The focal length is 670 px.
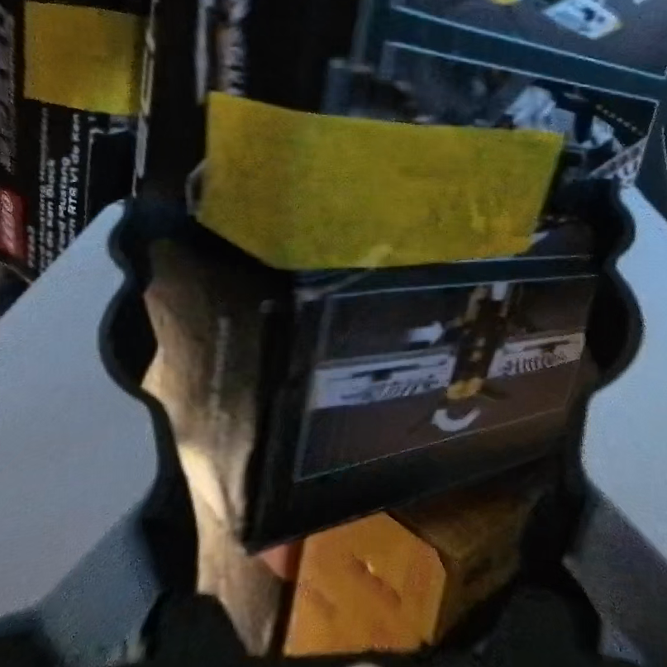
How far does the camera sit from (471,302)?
0.132m

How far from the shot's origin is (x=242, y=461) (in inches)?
5.00

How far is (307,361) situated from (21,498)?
53 mm

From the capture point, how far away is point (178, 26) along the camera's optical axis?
0.407 ft

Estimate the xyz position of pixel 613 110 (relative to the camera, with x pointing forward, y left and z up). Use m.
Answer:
(0.132, -0.060, 0.049)

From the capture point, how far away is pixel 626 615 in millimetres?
71

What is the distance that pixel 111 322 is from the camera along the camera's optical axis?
9.8 cm

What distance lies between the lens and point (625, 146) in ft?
0.457

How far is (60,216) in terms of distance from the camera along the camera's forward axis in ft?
0.608

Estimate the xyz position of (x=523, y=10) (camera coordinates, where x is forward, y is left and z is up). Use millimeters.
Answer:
(109, -34, 58)

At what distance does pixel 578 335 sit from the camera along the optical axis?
0.518 feet

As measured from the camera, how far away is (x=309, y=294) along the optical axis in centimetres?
11.3

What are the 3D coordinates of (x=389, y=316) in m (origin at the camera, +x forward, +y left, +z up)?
(0.123, -0.011, 0.005)
